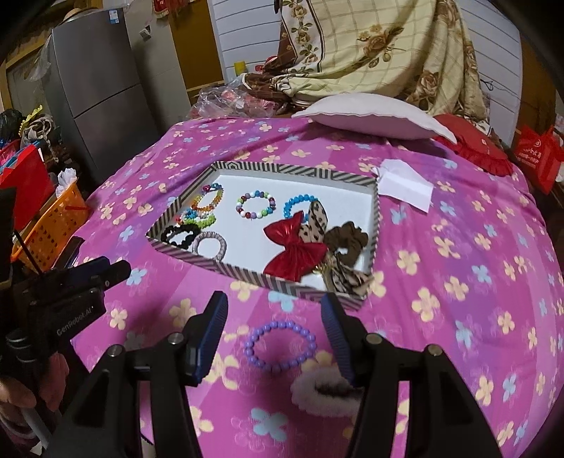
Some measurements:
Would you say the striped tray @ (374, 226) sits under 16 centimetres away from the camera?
no

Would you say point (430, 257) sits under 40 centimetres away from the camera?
yes

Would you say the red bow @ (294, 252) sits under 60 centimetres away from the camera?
yes

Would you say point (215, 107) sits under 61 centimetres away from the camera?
no

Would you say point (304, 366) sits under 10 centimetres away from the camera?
no

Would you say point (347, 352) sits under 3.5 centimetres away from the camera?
no

